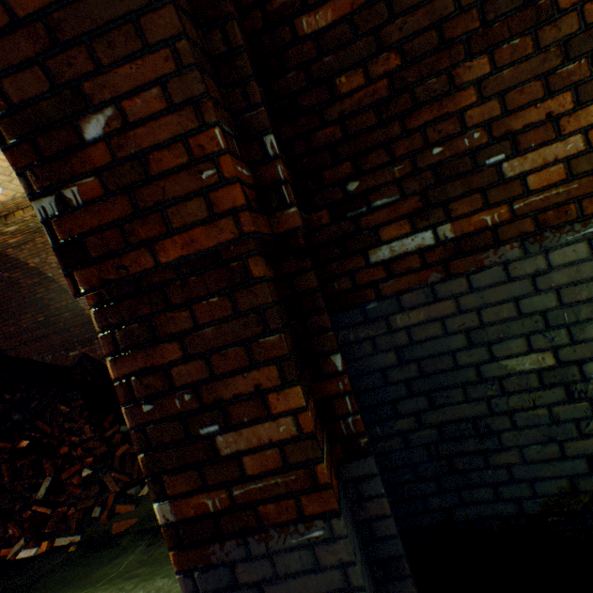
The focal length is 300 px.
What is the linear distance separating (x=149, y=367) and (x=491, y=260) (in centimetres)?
160

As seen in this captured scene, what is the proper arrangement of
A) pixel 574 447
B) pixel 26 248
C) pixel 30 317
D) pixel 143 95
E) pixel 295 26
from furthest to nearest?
pixel 30 317 > pixel 26 248 > pixel 574 447 > pixel 295 26 > pixel 143 95

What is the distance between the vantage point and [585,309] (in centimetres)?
140

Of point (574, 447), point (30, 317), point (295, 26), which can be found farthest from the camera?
point (30, 317)

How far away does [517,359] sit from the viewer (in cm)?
150

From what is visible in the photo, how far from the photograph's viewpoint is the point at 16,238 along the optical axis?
5.01 m

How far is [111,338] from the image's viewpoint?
3.61ft

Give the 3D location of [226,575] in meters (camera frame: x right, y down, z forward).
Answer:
(-0.25, 1.01, 1.10)

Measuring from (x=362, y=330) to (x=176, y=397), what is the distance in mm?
988

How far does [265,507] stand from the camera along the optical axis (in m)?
1.07

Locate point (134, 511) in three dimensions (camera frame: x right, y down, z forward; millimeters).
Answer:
(-2483, 3306, 4634)

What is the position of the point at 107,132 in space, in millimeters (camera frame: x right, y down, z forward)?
(-605, -524, 961)

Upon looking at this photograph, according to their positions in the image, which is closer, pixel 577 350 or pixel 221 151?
pixel 221 151

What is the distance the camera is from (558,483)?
4.97 feet

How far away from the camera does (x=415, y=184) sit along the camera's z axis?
59.1 inches

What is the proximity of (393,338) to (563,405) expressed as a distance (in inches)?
33.5

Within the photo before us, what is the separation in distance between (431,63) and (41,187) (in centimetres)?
167

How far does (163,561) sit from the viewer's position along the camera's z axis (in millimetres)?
3121

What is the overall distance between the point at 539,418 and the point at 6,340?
10.1 metres

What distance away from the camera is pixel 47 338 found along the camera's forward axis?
7279 millimetres

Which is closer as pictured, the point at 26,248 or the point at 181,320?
the point at 181,320

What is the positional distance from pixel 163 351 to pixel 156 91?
2.78ft

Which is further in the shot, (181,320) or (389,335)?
(389,335)
